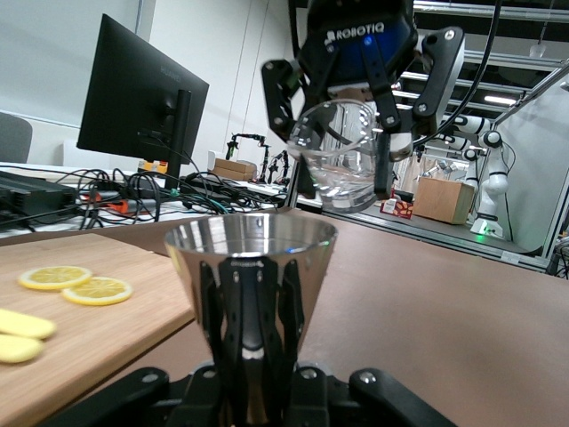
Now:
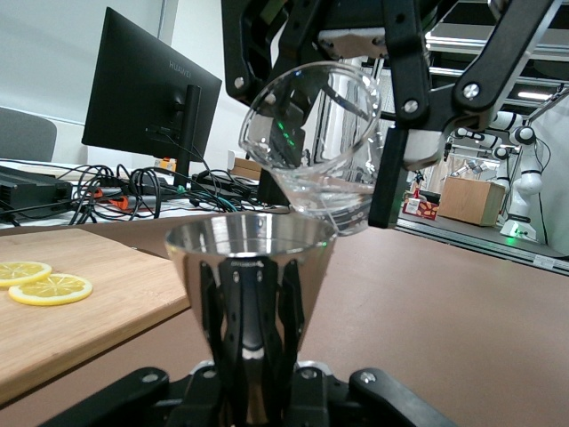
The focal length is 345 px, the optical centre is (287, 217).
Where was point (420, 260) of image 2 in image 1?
[403, 258]
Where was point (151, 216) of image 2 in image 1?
[152, 219]
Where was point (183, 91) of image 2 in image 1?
[174, 95]
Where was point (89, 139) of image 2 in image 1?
[84, 142]
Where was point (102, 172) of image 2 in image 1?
[100, 176]
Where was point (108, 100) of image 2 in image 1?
[103, 105]
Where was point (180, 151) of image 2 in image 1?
[172, 154]
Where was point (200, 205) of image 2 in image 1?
[193, 207]
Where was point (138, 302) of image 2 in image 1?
[174, 301]
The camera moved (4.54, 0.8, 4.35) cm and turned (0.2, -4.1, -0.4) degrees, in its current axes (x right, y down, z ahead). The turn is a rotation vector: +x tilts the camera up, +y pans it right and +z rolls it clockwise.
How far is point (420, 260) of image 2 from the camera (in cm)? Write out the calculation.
Same point in image 1: (403, 258)
Lens distortion: small
Corrected for the turn = (403, 258) rotated by (-0.2, 4.1, 0.4) degrees = (431, 261)
Parallax in x = 431 - 420 = 11 px
Pixels from centre = 431 - 287 = 144 px
Depth = (focal length * move right - pixels from centre * move ahead) / parallax = (345 * 4.54 - 144 * 4.35) / 11 = (1566.3 - 626.4) / 11 = 939.9 / 11 = 85.4 cm
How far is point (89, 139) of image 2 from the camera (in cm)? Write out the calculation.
Same point in image 1: (84, 142)
Lens distortion: small
Corrected for the turn = (84, 142) rotated by (-0.2, 4.1, 0.4) degrees = (117, 145)
Parallax in x = 117 - 89 = 28 px
Pixels from centre = 117 - 287 = -170 px
Depth = (focal length * move right - pixels from centre * move ahead) / parallax = (345 * 4.54 - (-170) * 4.35) / 28 = (1566.3 - (-739.5)) / 28 = 2305.8 / 28 = 82.4 cm
